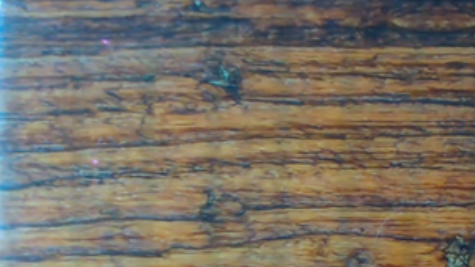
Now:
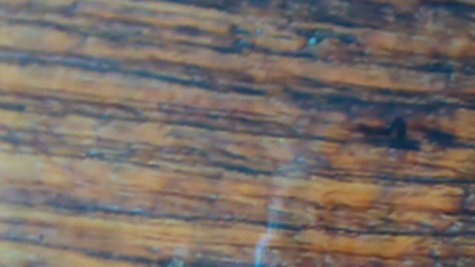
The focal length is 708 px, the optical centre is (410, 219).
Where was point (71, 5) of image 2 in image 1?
[373, 58]
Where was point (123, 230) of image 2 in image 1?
[419, 218]
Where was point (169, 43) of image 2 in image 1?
[442, 76]
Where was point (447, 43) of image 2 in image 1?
out of view
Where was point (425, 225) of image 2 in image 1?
out of view
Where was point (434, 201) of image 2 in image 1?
out of view
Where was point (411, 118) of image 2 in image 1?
out of view
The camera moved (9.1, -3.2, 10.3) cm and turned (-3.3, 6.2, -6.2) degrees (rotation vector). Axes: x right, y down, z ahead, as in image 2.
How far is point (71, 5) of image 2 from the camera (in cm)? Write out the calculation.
Same point in image 1: (373, 58)
Lens distortion: small
Without the rotation = (373, 58) rotated by (3.3, -6.2, 6.2) degrees = (315, 5)
Disparity in x = 315 - 71 = 244 px
Pixels from centre = 315 - 410 = -95 px
Depth = (focal length * move right - pixels from centre * move ahead) / disparity = (708 * 9.1 - (-95) * 10.3) / 244 = (6442.8 - (-978.5)) / 244 = 7421.3 / 244 = 30.4 cm
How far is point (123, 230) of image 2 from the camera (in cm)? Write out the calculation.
Same point in image 1: (419, 218)
Lens distortion: small
Without the rotation = (419, 218) rotated by (3.3, -6.2, 6.2) degrees = (345, 174)
Disparity in x = 345 - 123 = 222 px
Pixels from centre = 345 - 410 = -65 px
Depth = (focal length * move right - pixels from centre * move ahead) / disparity = (708 * 9.1 - (-65) * 10.3) / 222 = (6442.8 - (-669.5)) / 222 = 7112.3 / 222 = 32.0 cm
